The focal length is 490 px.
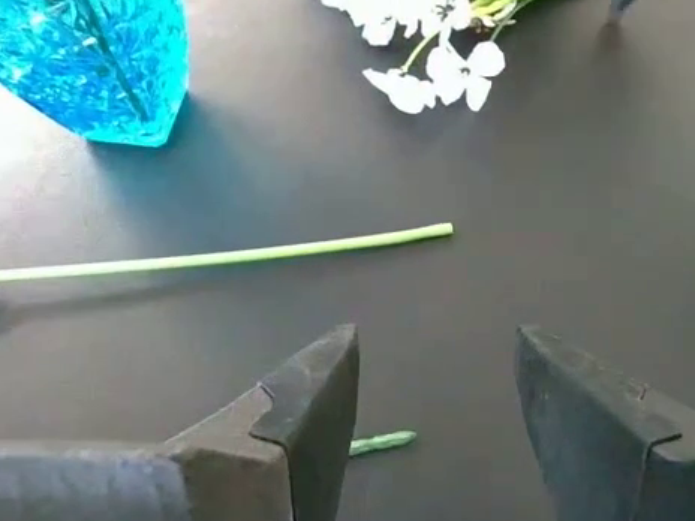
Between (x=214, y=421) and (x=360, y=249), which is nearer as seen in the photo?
(x=214, y=421)

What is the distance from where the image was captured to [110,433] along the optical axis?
0.18 metres

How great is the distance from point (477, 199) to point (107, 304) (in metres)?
0.17

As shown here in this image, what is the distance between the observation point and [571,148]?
237mm

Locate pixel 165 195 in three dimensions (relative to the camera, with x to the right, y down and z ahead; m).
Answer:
(-0.081, -0.029, 0.229)

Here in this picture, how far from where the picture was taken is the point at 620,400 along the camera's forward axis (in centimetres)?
6.6

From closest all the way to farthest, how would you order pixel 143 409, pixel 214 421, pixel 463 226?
pixel 214 421 → pixel 143 409 → pixel 463 226

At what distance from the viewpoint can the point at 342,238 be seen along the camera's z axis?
217 mm

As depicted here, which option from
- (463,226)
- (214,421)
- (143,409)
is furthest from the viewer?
(463,226)

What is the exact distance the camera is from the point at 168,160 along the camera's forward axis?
0.24m

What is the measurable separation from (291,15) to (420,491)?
0.26 m

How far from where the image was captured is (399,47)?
27.0 centimetres

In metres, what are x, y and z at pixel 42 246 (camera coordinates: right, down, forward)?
(-0.129, -0.006, 0.220)

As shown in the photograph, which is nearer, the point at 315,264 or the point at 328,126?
the point at 315,264

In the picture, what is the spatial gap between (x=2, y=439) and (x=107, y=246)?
8.0 cm

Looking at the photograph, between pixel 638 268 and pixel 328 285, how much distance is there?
0.457 feet

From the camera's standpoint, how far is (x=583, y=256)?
210 millimetres

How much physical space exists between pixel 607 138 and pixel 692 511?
0.23m

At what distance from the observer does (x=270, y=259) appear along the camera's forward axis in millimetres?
214

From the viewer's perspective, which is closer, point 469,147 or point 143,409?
point 143,409

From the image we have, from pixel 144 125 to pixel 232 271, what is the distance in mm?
78

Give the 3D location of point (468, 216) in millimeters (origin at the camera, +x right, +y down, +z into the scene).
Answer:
(56, -20, 221)

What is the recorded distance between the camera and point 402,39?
0.27 meters
